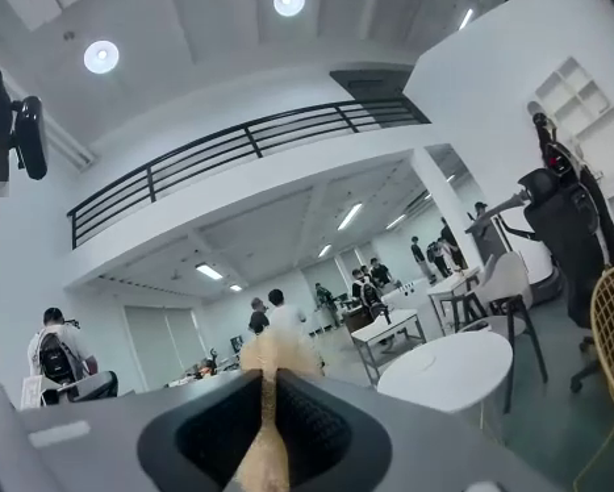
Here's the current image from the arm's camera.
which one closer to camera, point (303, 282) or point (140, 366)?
Point (140, 366)
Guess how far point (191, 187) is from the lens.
Around 2.09 m
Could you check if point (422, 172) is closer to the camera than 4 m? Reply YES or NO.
YES
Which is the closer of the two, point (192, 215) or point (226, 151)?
Point (192, 215)
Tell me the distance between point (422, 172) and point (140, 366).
Around 5.69 m
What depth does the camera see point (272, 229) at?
Around 3.88 m
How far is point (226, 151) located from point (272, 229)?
Around 1.71 m
